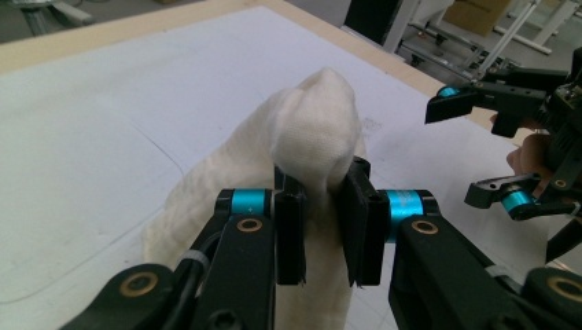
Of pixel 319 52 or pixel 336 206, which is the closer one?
pixel 336 206

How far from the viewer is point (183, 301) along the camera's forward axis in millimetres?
55

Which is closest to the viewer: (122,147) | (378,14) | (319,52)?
(122,147)

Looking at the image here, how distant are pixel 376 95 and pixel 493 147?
0.525 feet

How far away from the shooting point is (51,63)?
317 mm

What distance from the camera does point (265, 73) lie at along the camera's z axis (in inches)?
15.18

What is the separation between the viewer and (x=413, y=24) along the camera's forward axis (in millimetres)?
1980

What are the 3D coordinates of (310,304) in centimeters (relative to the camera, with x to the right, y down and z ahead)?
(0.8, 5.3, 11.4)

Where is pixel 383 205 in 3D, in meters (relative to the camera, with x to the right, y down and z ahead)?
(0.024, 0.010, 0.077)

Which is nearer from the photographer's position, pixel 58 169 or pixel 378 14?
pixel 58 169

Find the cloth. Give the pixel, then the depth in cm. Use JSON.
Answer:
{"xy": [312, 138], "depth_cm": 9.4}

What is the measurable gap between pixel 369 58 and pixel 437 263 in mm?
468

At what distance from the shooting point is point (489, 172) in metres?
0.339

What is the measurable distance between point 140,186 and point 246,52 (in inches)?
9.78

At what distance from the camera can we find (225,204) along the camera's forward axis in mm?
84

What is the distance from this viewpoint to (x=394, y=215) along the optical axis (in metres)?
0.079

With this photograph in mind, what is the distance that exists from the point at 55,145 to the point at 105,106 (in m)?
0.060

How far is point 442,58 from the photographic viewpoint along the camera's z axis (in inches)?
81.36
